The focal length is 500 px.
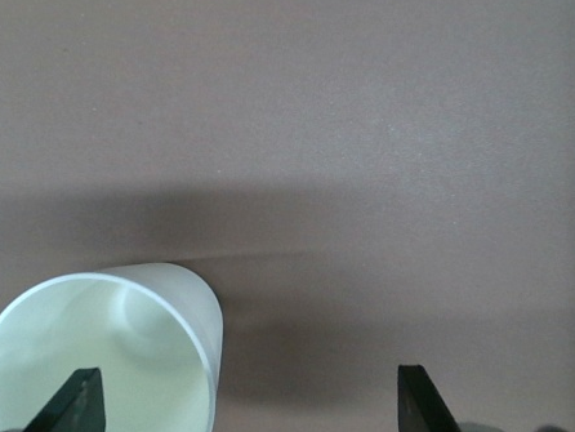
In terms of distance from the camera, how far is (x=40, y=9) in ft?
0.727

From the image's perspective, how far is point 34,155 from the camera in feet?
0.745

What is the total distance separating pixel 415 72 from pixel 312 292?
10.8cm

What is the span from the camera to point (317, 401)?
232 millimetres

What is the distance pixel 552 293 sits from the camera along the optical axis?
0.738ft

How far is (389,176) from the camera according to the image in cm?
22.3

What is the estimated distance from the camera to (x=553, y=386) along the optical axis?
0.228 m

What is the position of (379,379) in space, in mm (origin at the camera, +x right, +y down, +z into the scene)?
(42, 74, 231)

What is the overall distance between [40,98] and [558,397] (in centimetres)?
27.2

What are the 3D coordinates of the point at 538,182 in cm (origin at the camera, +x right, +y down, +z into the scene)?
(11.1, -1.5, 22.1)

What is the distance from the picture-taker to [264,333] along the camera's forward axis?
0.231m

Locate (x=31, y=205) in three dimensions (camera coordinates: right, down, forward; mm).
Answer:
(-119, -5, 229)

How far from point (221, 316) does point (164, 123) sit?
9.1 centimetres

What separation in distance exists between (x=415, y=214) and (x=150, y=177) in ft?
0.398

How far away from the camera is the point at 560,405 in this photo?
22.9 centimetres

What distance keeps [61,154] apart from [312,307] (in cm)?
13.5

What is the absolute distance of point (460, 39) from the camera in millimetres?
217

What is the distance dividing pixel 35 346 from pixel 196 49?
0.454 ft
